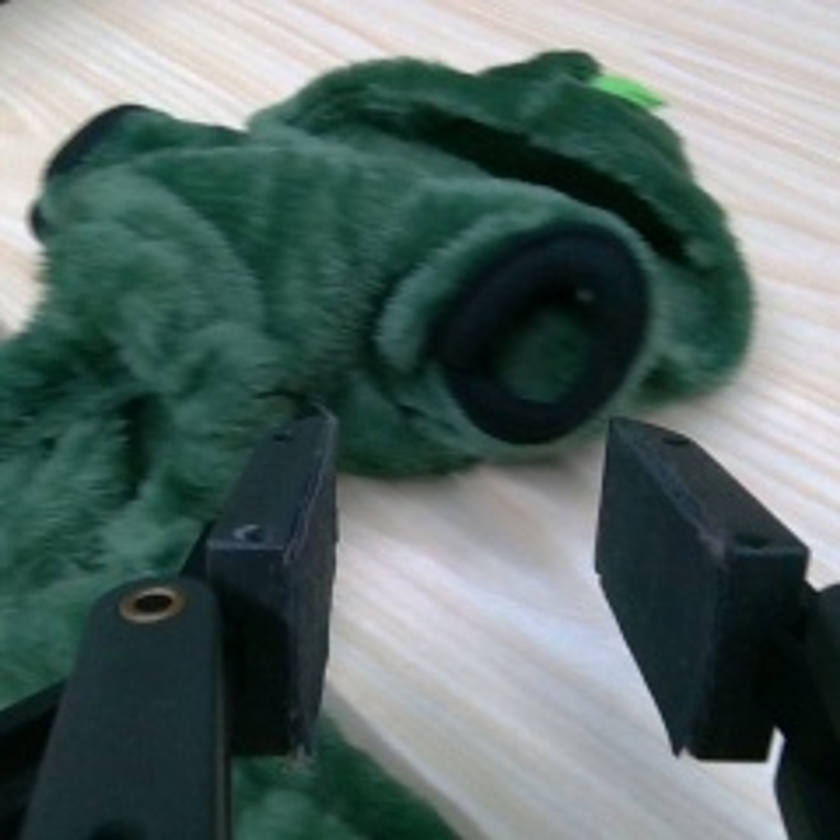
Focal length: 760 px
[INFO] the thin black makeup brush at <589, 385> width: not visible
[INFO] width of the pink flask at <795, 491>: no pink flask in this image
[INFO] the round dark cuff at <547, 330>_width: 4.6 cm
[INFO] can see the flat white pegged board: no
